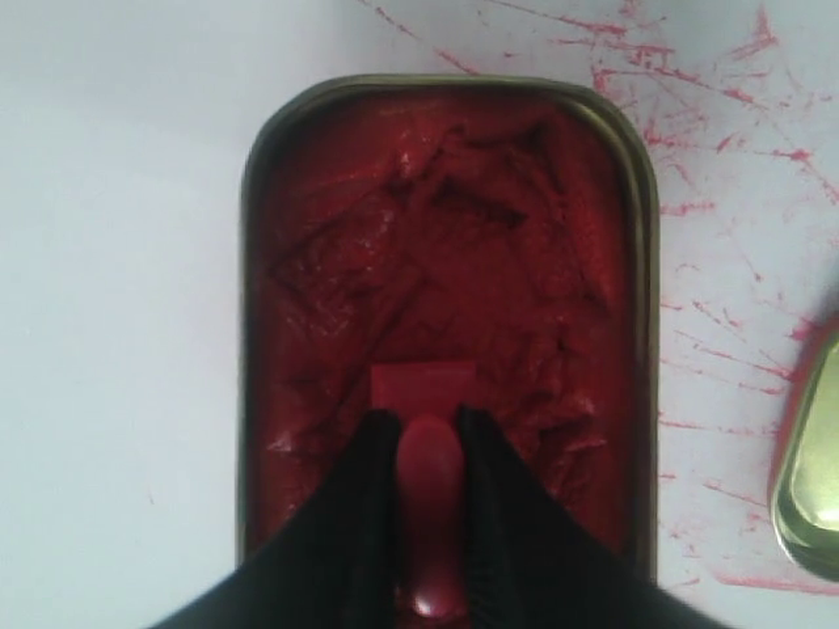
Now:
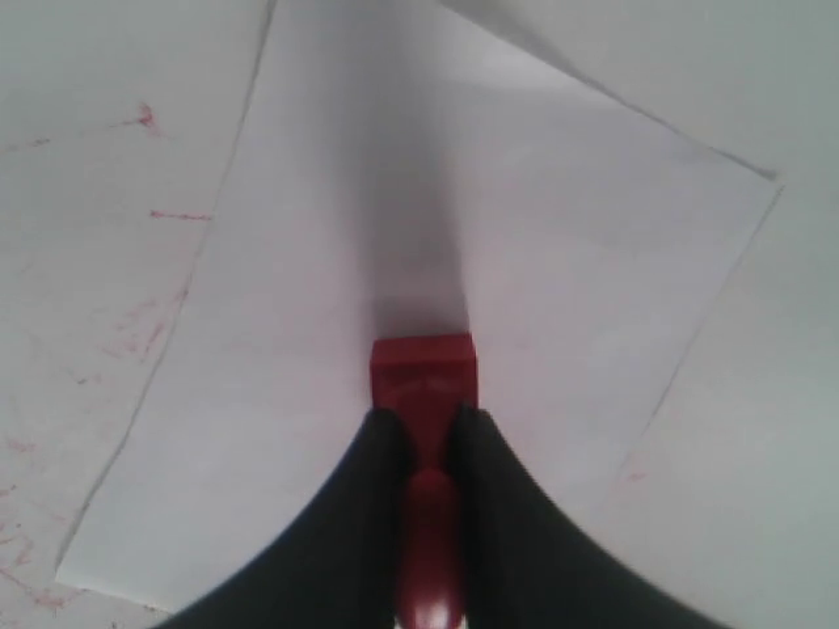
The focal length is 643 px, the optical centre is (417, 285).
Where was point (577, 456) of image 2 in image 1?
out of view
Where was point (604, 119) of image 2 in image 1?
out of view
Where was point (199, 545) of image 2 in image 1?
out of view
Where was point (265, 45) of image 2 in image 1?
out of view
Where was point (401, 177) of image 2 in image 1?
out of view
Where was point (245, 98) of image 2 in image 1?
out of view
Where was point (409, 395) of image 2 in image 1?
moved
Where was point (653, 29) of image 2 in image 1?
out of view
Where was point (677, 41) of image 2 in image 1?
out of view
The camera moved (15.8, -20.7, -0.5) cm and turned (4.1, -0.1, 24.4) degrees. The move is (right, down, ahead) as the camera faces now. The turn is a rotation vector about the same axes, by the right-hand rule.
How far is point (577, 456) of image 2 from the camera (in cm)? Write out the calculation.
In image 1: out of view, so can't triangulate
Depth by eye: about 14.4 cm
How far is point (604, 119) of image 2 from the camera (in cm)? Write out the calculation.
In image 1: out of view, so can't triangulate
Depth by eye: about 13.0 cm
